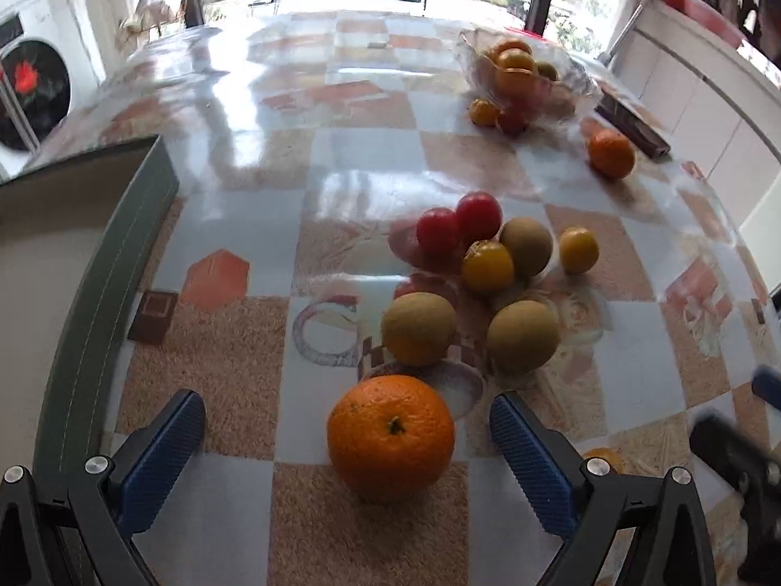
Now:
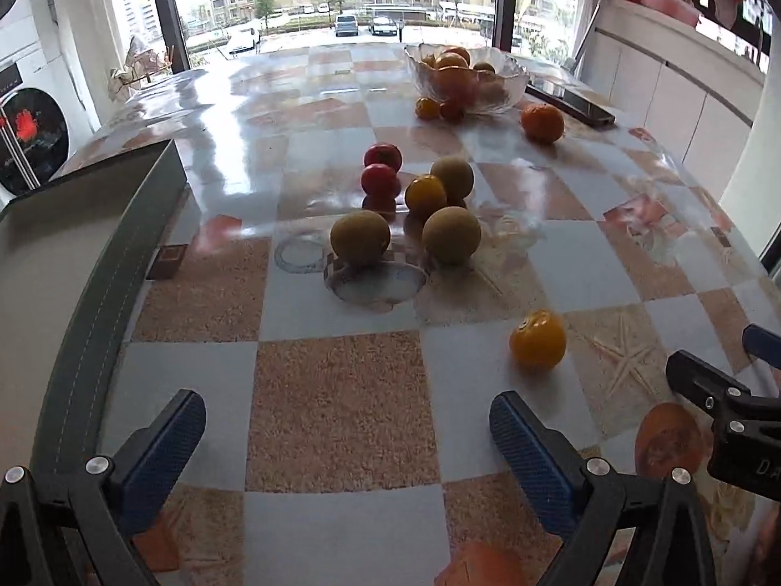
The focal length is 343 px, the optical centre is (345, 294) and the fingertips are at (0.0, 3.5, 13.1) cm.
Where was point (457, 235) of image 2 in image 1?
[535, 347]
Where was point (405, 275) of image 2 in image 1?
[459, 382]
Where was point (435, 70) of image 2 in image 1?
[499, 69]
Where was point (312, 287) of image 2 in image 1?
[342, 388]
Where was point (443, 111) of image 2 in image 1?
[501, 120]
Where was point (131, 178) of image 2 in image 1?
[116, 178]
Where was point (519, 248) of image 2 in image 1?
[586, 343]
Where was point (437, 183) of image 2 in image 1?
[505, 254]
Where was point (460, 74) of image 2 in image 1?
[530, 81]
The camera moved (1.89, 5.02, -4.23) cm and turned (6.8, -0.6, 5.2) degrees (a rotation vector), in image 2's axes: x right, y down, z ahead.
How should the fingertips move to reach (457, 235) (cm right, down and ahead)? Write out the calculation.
Match in image 1: (535, 347)
Lens distortion: noticeable, but triangulation still works here
Without the rotation = (535, 347) rotated by (-6.8, 0.6, -5.2) degrees = (550, 372)
Shift in y = 372 − 235 = 137 px
Pixels from centre = 372 − 294 = 78 px
Depth = (focal length × move down − pixels from centre × move ahead) / shift = (343 × 5.02 − 78 × (-4.23)) / 137 = (1721.86 − (-329.94)) / 137 = 2051.8 / 137 = 15.0 cm
Right of the camera ≈ 5.1 cm
Down from the camera ≈ -2.7 cm
From the fingertips = (right, down, depth) − fingertips = (5.1, -2.7, 15.0) − (0.0, 3.5, 13.1) = (5.1, -6.2, 1.9) cm
If I closed now, would that point be between the fingertips? no
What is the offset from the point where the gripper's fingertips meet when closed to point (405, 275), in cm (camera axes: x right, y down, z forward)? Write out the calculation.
Match in image 1: (459, 382)
Lens distortion: small
Without the rotation = (459, 382) rotated by (-6.8, 0.6, -5.2) degrees = (477, 416)
Shift in y = 416 − 275 = 141 px
Pixels from centre = 416 − 294 = 122 px
Depth = (focal length × move down − pixels from centre × move ahead) / shift = (343 × 5.02 − 122 × (-4.23)) / 141 = (1721.86 − (-516.06)) / 141 = 2237.92 / 141 = 15.9 cm
Right of the camera = (x − centre x) × depth / focal length = (405 − 345) × 15.9 / 343 = 2.8 cm
Down from the camera = (y − centre y) × depth / focal length = (275 − 294) × 15.9 / 343 = -0.9 cm
From the fingertips = (right, down, depth) − fingertips = (2.8, -0.9, 15.9) − (0.0, 3.5, 13.1) = (2.8, -4.4, 2.8) cm
If I closed now, would that point be between the fingertips? no
